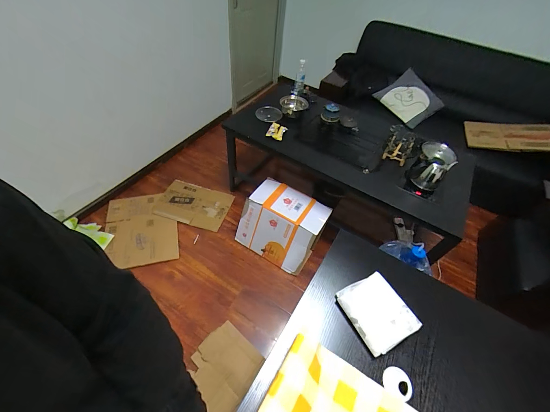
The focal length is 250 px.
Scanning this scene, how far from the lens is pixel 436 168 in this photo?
3.530 ft

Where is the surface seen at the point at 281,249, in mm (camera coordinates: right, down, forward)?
(33, 230, 1324)

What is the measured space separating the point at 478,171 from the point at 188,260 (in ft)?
6.108

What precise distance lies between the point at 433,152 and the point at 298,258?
0.829 m

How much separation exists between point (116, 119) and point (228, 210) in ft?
2.471

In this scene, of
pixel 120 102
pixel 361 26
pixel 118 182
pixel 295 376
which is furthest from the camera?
pixel 361 26

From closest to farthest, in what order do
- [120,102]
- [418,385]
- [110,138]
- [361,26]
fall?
[418,385] → [120,102] → [110,138] → [361,26]

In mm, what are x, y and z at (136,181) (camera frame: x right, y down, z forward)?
(-901, -162, 1622)

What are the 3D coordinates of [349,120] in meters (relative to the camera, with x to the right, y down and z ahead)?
(0.406, -0.463, 1.352)

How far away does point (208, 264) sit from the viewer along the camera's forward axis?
1.348 metres

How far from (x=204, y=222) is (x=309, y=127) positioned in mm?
809

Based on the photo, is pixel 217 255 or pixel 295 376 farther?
pixel 217 255

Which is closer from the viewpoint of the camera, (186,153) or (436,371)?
(436,371)

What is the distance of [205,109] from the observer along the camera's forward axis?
1265 mm

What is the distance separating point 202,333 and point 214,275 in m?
0.276

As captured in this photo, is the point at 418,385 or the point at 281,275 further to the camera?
the point at 281,275

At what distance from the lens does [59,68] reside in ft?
3.528

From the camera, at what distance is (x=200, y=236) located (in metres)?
1.442

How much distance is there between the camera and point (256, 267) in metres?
1.338

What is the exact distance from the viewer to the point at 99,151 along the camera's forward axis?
4.749ft

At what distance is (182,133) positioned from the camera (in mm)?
1327

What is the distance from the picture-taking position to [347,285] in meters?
0.613

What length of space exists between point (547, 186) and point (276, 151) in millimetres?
1393
